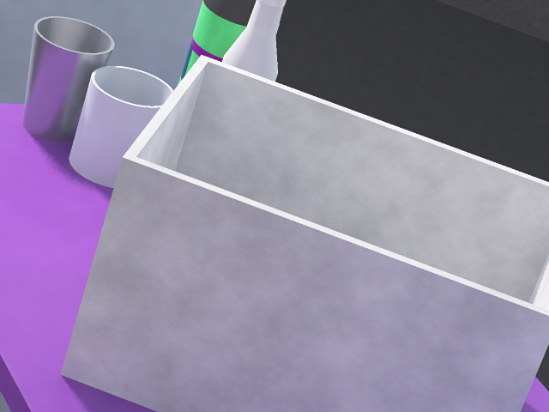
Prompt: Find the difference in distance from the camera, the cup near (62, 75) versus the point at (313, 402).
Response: Roughly 1.3 feet

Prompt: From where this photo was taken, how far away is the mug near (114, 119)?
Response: Roughly 6.5 feet

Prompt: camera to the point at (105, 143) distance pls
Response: Roughly 6.6 feet

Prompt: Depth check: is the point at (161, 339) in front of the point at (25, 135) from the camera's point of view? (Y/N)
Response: Y

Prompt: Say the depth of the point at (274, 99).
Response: Roughly 6.0 feet

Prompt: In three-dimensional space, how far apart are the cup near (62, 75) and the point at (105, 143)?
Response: Roughly 0.3 feet

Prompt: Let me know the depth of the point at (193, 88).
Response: Roughly 5.9 feet

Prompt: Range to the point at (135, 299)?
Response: Roughly 5.4 feet

